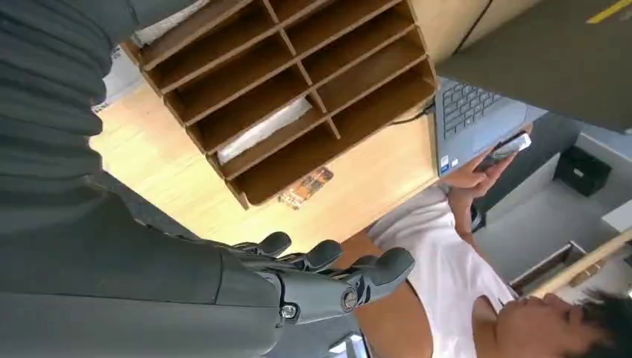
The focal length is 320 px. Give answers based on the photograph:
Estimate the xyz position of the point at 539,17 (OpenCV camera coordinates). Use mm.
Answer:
(299, -219, 427)

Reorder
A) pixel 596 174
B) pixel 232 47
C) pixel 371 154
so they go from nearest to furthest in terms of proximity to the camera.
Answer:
pixel 232 47 < pixel 371 154 < pixel 596 174

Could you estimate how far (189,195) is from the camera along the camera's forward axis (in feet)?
1.366

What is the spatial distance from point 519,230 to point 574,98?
10.393 ft

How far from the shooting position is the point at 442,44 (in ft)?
1.416

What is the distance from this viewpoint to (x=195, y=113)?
247 millimetres

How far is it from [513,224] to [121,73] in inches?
135.04

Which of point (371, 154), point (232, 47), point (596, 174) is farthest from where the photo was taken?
point (596, 174)

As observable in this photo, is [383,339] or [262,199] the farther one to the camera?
[383,339]

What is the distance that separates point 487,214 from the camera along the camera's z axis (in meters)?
2.912

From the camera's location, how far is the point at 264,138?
277 mm

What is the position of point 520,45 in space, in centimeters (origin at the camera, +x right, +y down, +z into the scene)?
(25.5, -17.1, 39.9)

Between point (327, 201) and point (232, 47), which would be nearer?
point (232, 47)

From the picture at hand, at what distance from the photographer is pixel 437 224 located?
0.785 m

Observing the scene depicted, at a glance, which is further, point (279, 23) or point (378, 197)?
point (378, 197)

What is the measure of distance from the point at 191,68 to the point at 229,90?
0.101ft

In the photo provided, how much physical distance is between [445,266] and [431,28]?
0.504 meters

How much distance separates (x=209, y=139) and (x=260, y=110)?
4.8 centimetres

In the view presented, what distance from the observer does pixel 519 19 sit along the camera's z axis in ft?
1.468

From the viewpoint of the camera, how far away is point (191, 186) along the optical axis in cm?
40.9

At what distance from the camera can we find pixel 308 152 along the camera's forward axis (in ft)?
0.955

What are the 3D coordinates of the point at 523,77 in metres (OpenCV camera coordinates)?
(0.227, -0.114, 0.351)

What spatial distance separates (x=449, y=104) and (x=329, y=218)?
0.271 m
